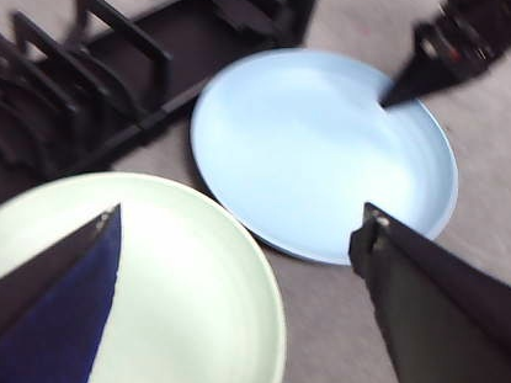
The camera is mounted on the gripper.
the green plate seen at (173, 308) depth from viewpoint (inches): 13.6
lateral correction for the rack seen at (86, 73): left
in-plane offset from the gripper axis to the green plate seen at (173, 308) (inches; use signs: + is right and down): -1.7, 6.4
